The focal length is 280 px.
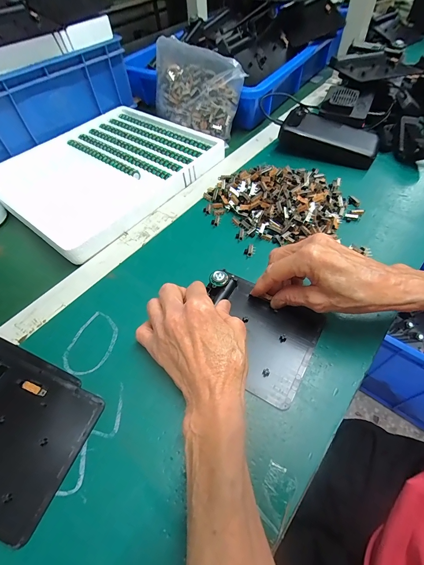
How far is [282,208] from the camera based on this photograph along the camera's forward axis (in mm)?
364

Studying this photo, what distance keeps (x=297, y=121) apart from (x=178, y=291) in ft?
1.202

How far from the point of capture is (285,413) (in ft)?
0.799

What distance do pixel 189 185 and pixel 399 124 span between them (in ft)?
1.137

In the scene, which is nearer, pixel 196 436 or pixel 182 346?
pixel 196 436

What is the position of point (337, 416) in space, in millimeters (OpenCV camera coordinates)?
(109, 116, 240)

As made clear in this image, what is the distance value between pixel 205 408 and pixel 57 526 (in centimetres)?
14.2

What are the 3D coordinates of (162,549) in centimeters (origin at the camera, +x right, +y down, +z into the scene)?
(-3.5, 19.0, 19.7)

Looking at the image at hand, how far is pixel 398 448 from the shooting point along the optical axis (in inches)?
13.78

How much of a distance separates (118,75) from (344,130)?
0.461m

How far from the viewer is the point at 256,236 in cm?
36.7

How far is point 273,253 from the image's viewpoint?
0.284m

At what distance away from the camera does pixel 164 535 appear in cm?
20.1

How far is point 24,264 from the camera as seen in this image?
387 mm

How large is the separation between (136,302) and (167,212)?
0.159 metres

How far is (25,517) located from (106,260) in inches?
10.19

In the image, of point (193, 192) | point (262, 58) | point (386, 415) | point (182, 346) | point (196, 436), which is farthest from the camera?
point (386, 415)

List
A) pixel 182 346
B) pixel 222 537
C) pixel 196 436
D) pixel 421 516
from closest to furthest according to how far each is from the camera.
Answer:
pixel 222 537
pixel 196 436
pixel 182 346
pixel 421 516

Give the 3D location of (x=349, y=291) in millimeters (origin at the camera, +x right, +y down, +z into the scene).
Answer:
(113, 7, 228)

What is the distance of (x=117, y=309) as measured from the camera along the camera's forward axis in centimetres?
31.7

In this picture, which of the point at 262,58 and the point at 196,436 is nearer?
the point at 196,436

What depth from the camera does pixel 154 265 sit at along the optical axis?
0.356 m

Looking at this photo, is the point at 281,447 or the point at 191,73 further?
the point at 191,73
